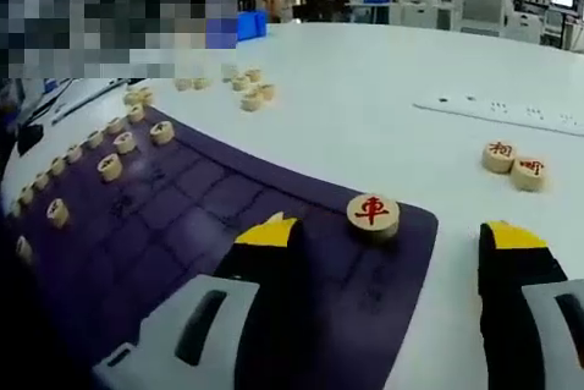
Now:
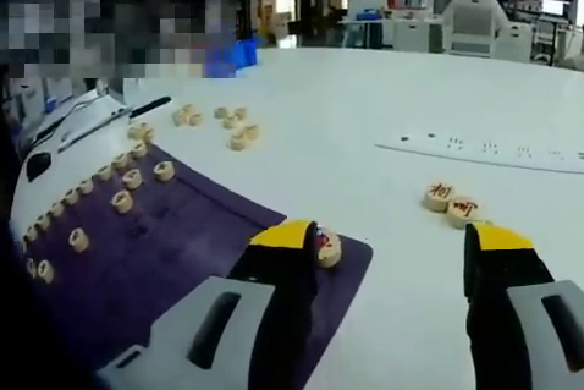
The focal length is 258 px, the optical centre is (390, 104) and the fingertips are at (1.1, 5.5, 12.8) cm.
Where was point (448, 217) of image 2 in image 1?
[513, 178]
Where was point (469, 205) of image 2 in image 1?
[535, 164]
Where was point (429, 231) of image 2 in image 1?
[497, 194]
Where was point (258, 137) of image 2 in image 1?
[273, 98]
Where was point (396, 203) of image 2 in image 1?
[452, 164]
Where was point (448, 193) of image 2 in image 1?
[511, 152]
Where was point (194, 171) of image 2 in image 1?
[202, 134]
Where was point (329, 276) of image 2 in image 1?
[381, 250]
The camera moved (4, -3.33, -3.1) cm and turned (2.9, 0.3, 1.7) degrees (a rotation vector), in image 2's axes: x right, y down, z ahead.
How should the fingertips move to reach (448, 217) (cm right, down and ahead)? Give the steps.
Same point in image 1: (513, 178)
Lens distortion: too large to triangulate
Estimated depth ≈ 18.4 cm
Right of the camera ≈ 4.6 cm
Down from the camera ≈ 8.8 cm
Offset = (right, down, depth) − fingertips = (4.6, 8.8, 18.4) − (1.1, 5.5, 12.8) = (3.5, 3.3, 5.6) cm
Is that point where the fingertips would close? no
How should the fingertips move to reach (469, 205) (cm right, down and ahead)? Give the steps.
Same point in image 1: (535, 164)
Lens distortion: too large to triangulate
Estimated depth ≈ 18.7 cm
Right of the camera ≈ 6.3 cm
Down from the camera ≈ 8.0 cm
Offset = (right, down, depth) − fingertips = (6.3, 8.0, 18.7) − (1.1, 5.5, 12.8) = (5.2, 2.5, 5.9) cm
Is that point where the fingertips would close? no
